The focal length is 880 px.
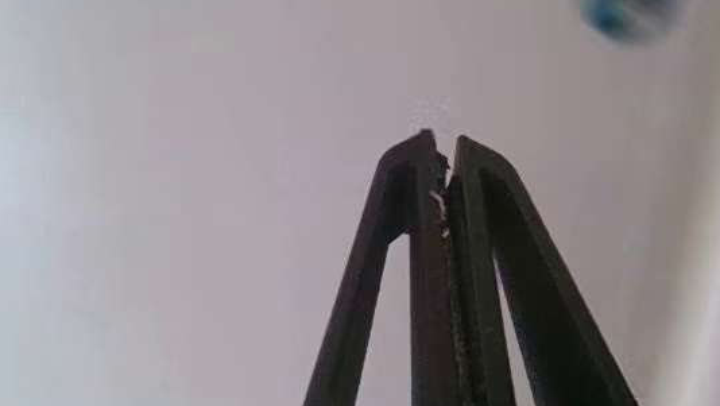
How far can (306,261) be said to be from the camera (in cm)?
55.2

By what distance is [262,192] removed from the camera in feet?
1.707

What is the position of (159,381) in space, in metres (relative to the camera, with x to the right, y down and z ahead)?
(-0.133, 0.118, 0.584)

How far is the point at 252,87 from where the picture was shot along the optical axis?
483mm

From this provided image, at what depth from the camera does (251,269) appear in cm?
54.9

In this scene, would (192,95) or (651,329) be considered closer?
(192,95)

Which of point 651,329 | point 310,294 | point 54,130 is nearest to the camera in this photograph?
point 54,130

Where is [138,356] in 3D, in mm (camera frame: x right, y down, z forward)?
(-144, 99, 570)

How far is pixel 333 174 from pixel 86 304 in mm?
174

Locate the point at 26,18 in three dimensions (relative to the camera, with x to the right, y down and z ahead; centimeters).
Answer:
(-16.9, -9.4, 44.4)

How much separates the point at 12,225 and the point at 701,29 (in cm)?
41.6

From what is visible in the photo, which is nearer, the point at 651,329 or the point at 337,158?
the point at 337,158

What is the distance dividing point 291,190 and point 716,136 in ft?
0.881

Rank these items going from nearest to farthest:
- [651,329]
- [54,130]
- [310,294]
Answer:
[54,130]
[310,294]
[651,329]

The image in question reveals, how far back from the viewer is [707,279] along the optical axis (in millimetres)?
610

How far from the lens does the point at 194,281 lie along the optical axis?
547mm

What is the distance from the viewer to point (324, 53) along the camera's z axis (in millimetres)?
481

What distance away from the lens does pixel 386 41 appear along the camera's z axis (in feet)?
1.583

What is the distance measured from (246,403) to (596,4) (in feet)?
1.140

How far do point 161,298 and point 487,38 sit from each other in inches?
10.01

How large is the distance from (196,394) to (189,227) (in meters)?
0.135

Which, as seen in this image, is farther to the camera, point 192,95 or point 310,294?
point 310,294

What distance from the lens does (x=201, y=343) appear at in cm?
57.3
